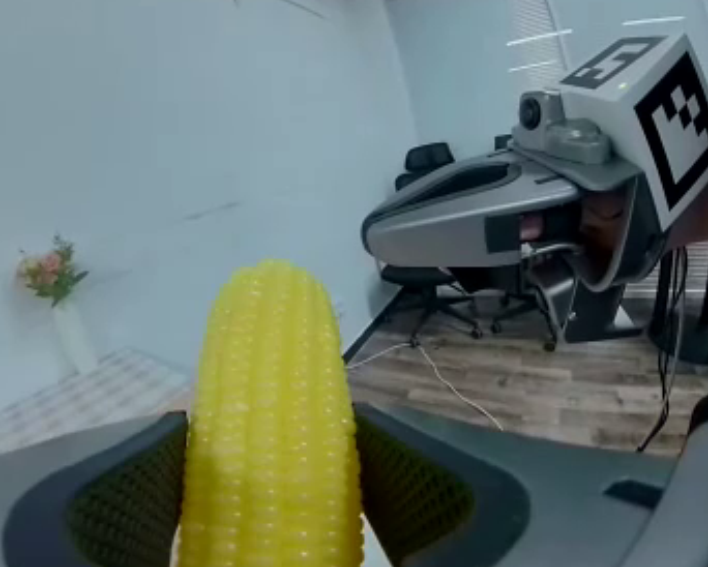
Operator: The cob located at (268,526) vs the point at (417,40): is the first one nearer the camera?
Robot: yes
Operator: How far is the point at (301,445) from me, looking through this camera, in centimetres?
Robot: 7.8 centimetres
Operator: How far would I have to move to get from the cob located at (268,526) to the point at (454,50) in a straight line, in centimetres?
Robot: 259.0 centimetres
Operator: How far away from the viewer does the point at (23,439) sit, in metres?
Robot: 0.349 metres
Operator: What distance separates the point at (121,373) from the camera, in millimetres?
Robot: 591 millimetres
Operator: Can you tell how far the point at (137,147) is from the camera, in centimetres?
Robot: 72.2 centimetres
